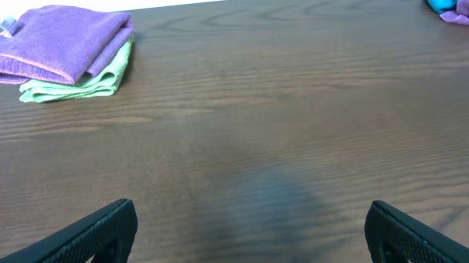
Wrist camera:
<question>Based on the hand-eye camera, up or down to aim at the purple cloth seen at [69, 39]?</question>
<answer>up</answer>
<question>How much lateral travel brings the tool tip in line with the purple cloth seen at [69, 39], in m? Just the number. Use signs: + is right.</question>
<answer>-0.241</answer>
<question>Distance the end effector must still advance to draw level with the purple cloth seen at [69, 39], in m? Just the number.</question>
<answer>0.279</answer>
